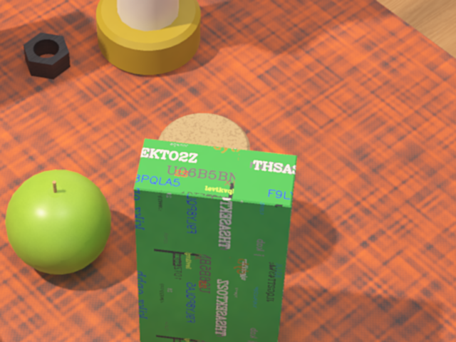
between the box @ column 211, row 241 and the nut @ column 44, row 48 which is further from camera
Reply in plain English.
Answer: Of the pair the box @ column 211, row 241 and the nut @ column 44, row 48, the one farther out is the nut.
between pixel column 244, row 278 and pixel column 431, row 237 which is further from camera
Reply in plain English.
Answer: Of the pair pixel column 244, row 278 and pixel column 431, row 237, the one farther out is pixel column 431, row 237.
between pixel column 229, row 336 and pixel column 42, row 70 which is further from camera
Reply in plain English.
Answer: Of the pair pixel column 229, row 336 and pixel column 42, row 70, the one farther out is pixel column 42, row 70.
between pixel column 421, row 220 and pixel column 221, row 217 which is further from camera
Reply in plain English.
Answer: Of the pair pixel column 421, row 220 and pixel column 221, row 217, the one farther out is pixel column 421, row 220.
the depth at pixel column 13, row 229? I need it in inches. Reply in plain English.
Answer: From where the picture was taken, pixel column 13, row 229 is about 36.5 inches away.
